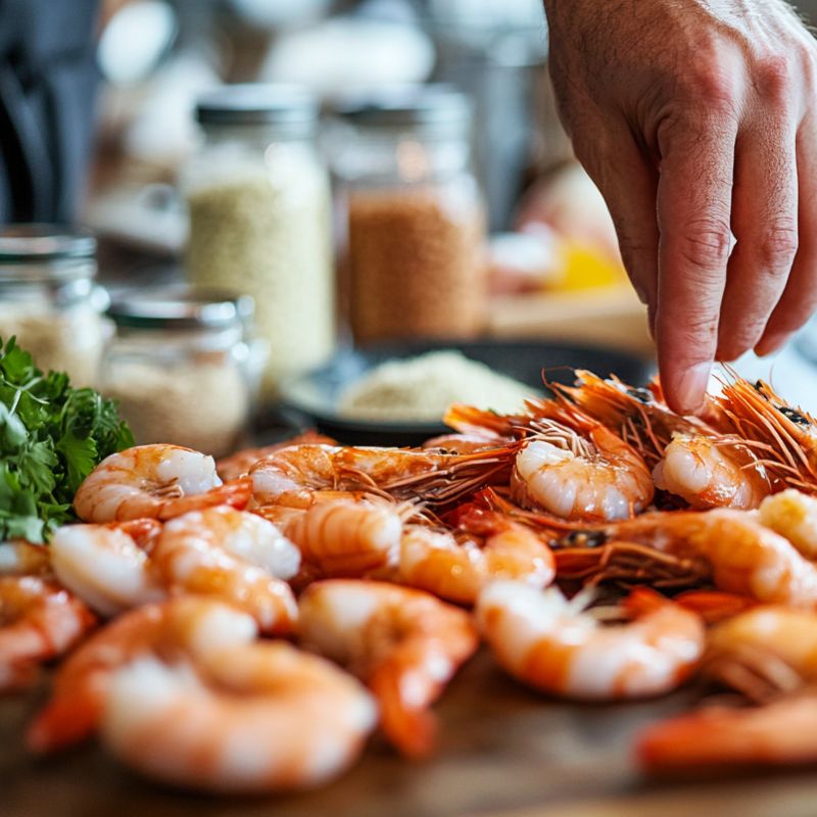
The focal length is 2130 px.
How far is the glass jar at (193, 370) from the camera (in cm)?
72.1
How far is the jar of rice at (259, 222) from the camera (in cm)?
83.5
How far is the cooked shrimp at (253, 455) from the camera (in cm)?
66.5
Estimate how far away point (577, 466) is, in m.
0.604
